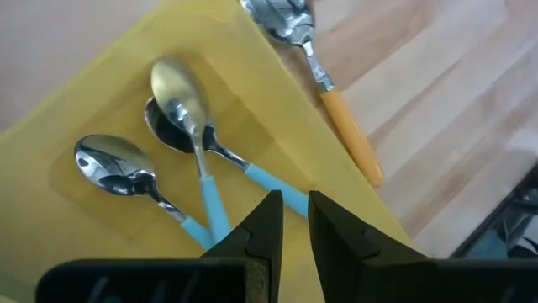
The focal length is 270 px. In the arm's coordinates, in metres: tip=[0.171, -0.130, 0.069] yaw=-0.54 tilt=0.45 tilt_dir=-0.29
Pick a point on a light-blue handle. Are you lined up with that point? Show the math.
Light-blue handle: at (296, 199)
Spot straight below the gripper: (239, 159)
Error right in the image ~ 0.039 m
Error up in the image ~ -0.032 m
Image right, in the arm's axes = (cos(yaw), sin(yaw)) = (cos(-0.54), sin(-0.54)) = (0.858, -0.514)
Image up, in the arm's axes = (-sin(yaw), cos(yaw)) = (0.514, 0.858)
Move = error right * image right + error up * image up = 0.039 * (0.858, -0.514) + (-0.032) * (0.514, 0.858) = (0.017, -0.048) m
Goal = tip + move = (0.171, -0.130) + (0.017, -0.048) = (0.188, -0.178) m
Distance to move = sqrt(0.017**2 + (-0.048)**2) = 0.051 m
Lined up (within 0.02 m)? 0.051 >= 0.02, so no
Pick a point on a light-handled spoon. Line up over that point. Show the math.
Light-handled spoon: at (171, 135)
Spot straight below the gripper: (239, 159)
Error right in the image ~ -0.040 m
Error up in the image ~ 0.019 m
Image right, in the arm's axes = (cos(yaw), sin(yaw)) = (cos(-0.54), sin(-0.54)) = (0.858, -0.514)
Image up, in the arm's axes = (-sin(yaw), cos(yaw)) = (0.514, 0.858)
Move = error right * image right + error up * image up = -0.040 * (0.858, -0.514) + 0.019 * (0.514, 0.858) = (-0.025, 0.037) m
Goal = tip + move = (0.171, -0.130) + (-0.025, 0.037) = (0.146, -0.093) m
Distance to move = sqrt((-0.025)**2 + 0.037**2) = 0.045 m
Lined up before moving (within 0.02 m)? 0.045 >= 0.02, so no
